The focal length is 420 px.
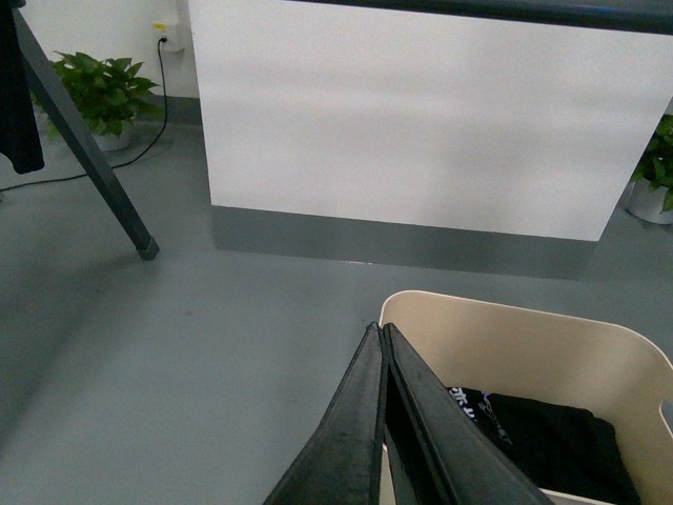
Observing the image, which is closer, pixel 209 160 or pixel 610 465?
pixel 610 465

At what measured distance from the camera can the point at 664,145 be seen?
3.783 feet

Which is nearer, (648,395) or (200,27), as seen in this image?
(648,395)

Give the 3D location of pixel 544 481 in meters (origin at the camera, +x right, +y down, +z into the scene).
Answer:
(0.281, 0.300, 0.560)

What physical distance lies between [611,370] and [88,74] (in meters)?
1.49

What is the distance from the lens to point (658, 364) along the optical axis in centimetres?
51.8

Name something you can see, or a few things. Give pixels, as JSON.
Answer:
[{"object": "cable", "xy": [63, 179]}]

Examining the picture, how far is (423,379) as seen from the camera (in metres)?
0.08

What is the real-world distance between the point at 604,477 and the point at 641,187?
106.2cm

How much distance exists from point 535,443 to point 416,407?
641 mm

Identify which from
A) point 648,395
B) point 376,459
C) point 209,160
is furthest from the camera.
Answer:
point 209,160

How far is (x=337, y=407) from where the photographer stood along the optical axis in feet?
0.23

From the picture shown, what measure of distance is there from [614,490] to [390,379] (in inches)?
24.57

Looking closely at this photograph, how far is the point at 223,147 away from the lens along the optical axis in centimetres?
86.5

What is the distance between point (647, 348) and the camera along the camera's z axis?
0.53 meters

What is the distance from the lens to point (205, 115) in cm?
82.4

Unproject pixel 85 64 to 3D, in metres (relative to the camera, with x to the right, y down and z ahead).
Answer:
(-0.762, -0.591, 1.265)

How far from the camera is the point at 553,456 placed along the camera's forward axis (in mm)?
580
